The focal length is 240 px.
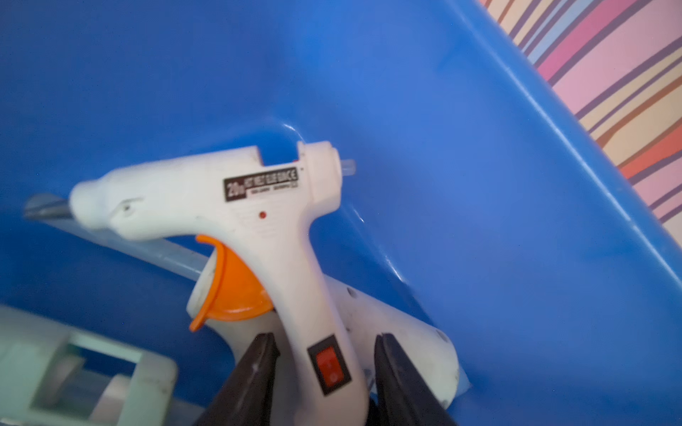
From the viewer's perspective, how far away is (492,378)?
0.496 ft

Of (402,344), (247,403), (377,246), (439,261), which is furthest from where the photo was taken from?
(377,246)

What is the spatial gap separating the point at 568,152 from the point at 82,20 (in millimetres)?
207

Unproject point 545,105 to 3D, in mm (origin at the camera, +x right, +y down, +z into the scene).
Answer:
(91, -42, 100)

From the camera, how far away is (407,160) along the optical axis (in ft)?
0.472

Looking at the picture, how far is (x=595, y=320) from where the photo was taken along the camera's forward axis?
117 millimetres

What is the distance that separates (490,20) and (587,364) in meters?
0.165

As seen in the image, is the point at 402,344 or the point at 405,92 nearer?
the point at 402,344

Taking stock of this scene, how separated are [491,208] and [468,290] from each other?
0.181 ft

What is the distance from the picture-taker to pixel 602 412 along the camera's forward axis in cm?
11.3

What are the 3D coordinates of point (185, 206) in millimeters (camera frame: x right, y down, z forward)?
(-44, -2, 74)

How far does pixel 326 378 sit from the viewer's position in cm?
7.3

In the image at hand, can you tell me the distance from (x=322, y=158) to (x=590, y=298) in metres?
0.143

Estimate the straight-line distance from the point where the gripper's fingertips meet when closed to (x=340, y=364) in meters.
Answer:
0.022

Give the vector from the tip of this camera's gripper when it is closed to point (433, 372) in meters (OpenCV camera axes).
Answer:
(0.046, 0.017, 0.012)

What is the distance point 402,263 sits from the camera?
0.573ft

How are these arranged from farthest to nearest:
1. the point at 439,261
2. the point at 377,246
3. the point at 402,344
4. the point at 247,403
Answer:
the point at 377,246 → the point at 439,261 → the point at 402,344 → the point at 247,403

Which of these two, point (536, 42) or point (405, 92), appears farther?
point (536, 42)

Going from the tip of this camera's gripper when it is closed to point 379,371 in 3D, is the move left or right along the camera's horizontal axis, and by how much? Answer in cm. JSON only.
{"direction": "right", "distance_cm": 1.7}

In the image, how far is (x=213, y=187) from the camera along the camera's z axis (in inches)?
2.95

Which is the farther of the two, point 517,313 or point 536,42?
point 536,42

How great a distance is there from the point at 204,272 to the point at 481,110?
140 millimetres

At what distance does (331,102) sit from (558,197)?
13.1cm

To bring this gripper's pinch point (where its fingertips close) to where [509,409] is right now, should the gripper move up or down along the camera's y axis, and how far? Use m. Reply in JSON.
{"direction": "down", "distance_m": 0.053}

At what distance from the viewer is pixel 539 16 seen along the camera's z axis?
153mm

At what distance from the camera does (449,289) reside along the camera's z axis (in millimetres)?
160

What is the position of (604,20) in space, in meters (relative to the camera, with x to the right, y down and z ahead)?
(0.164, -0.107, 0.142)
